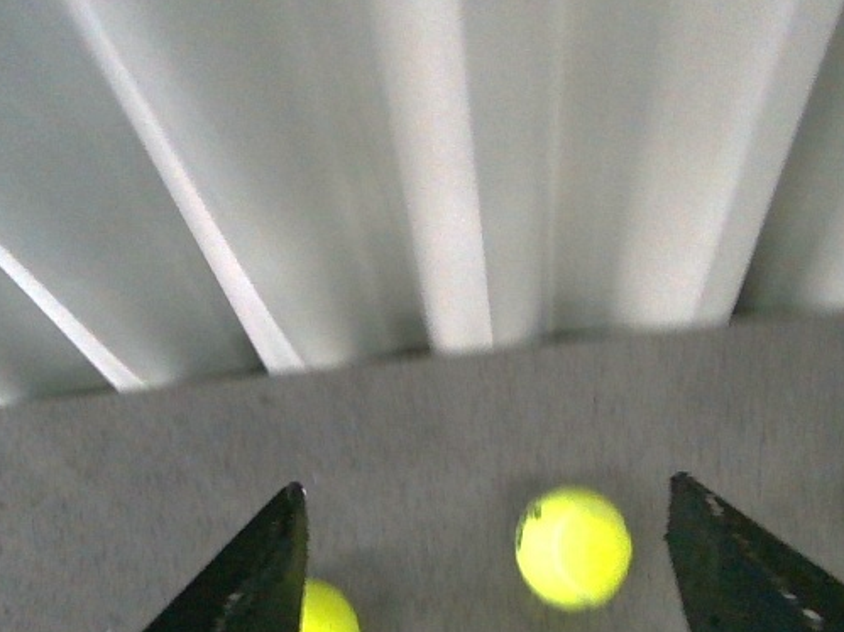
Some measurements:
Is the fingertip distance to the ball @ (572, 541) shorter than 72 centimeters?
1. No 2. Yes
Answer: 2.
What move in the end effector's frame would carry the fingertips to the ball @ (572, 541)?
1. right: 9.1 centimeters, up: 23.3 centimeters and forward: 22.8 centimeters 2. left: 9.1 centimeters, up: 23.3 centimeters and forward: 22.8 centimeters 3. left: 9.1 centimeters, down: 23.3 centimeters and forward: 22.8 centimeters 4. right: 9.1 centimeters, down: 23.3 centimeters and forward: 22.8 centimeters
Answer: 4.
